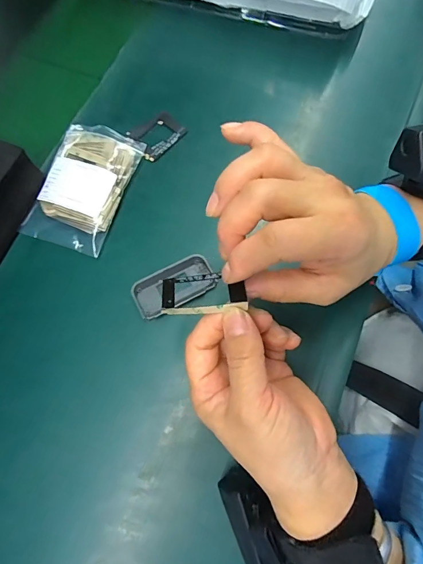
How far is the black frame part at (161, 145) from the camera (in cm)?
38.9
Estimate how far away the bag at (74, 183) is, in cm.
36.0
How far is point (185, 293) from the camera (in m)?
0.327
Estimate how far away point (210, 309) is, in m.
0.214
